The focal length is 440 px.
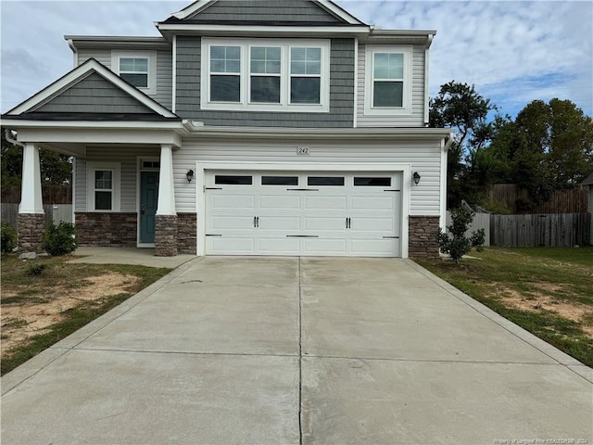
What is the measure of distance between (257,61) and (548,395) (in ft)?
36.6

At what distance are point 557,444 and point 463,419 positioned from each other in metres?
0.61

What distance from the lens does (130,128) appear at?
11.0m

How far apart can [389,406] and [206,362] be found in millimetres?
1846

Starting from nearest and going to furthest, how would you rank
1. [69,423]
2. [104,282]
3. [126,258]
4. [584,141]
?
[69,423]
[104,282]
[126,258]
[584,141]

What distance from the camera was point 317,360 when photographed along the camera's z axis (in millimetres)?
4488

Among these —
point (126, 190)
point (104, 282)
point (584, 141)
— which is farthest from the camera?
point (584, 141)

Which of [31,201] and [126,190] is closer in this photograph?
[31,201]

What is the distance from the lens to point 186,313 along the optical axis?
6156 mm

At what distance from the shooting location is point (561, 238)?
784 inches

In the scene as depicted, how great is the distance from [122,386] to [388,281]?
236 inches

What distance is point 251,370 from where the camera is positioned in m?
4.18

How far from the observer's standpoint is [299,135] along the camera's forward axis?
1180 centimetres

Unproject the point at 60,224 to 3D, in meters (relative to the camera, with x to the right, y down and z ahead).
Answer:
(-5.94, 0.06, 11.19)

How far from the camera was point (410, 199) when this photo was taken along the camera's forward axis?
1191 cm

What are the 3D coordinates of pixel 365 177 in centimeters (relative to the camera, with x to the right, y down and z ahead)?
(188, -123, 1212)

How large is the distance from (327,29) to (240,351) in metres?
10.2

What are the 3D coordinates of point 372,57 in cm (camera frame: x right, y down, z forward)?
(227, -492, 1321)

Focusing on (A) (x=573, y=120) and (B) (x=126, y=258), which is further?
(A) (x=573, y=120)

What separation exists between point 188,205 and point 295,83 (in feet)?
14.9

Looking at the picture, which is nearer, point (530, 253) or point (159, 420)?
point (159, 420)

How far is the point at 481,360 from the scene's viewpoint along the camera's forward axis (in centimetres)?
461

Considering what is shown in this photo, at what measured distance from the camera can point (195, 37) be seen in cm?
1245
